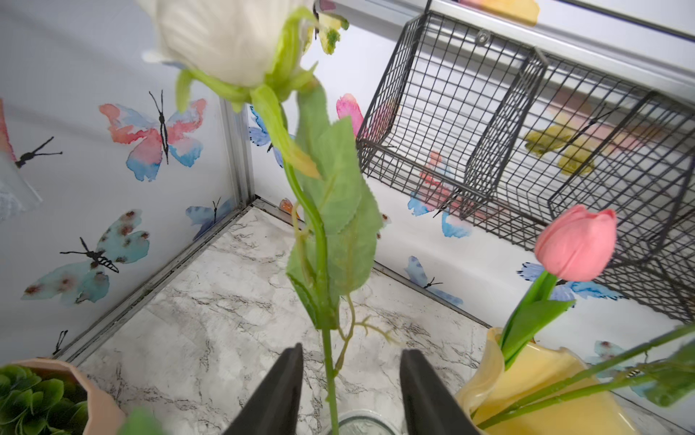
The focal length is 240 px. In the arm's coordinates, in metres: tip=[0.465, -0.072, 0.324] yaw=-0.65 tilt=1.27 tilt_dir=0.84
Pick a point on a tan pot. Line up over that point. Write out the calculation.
Tan pot: pixel (107, 417)
Where the gripper would land: below the image
Gap right in the image ≈ -0.175 m
Gap up in the image ≈ 0.009 m
Image right, in the arm's axes = (cos(yaw), sin(yaw)) = (cos(-0.65), sin(-0.65)) = (0.796, -0.605)
Image up, in the arm's axes = (-sin(yaw), cos(yaw)) = (0.605, 0.796)
Move = gap right × image right + gap up × image up = -0.175 × (0.796, -0.605) + 0.009 × (0.605, 0.796) = (-0.134, 0.113) m
Target = tip + move = (0.465, -0.072) + (-0.134, 0.113) = (0.331, 0.041) m
Distance to move = √((-0.134)² + 0.113²) = 0.175 m
Already lined up (within 0.02 m)? 0.175 ≥ 0.02, so no
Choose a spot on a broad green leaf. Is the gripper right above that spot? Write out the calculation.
Broad green leaf: pixel (539, 313)
Where the gripper would land: below the image
Gap right in the image ≈ 0.145 m
Gap up in the image ≈ 0.047 m
Image right, in the arm's axes = (cos(yaw), sin(yaw)) = (cos(-0.65), sin(-0.65)) = (0.796, -0.605)
Image up, in the arm's axes = (-sin(yaw), cos(yaw)) = (0.605, 0.796)
Move = gap right × image right + gap up × image up = 0.145 × (0.796, -0.605) + 0.047 × (0.605, 0.796) = (0.144, -0.050) m
Target = tip + move = (0.465, -0.072) + (0.144, -0.050) = (0.609, -0.122) m
Distance to move = √(0.144² + (-0.050)²) = 0.152 m
Lined up (within 0.02 m)? 0.152 ≥ 0.02, so no
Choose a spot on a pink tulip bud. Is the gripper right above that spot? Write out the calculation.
Pink tulip bud: pixel (575, 245)
Where the gripper would land: below the image
Gap right in the image ≈ 0.125 m
Gap up in the image ≈ 0.056 m
Image right, in the arm's axes = (cos(yaw), sin(yaw)) = (cos(-0.65), sin(-0.65)) = (0.796, -0.605)
Image up, in the arm's axes = (-sin(yaw), cos(yaw)) = (0.605, 0.796)
Move = gap right × image right + gap up × image up = 0.125 × (0.796, -0.605) + 0.056 × (0.605, 0.796) = (0.133, -0.031) m
Target = tip + move = (0.465, -0.072) + (0.133, -0.031) = (0.598, -0.103) m
Distance to move = √(0.133² + (-0.031)²) = 0.137 m
Lined up (within 0.02 m)? 0.137 ≥ 0.02, so no
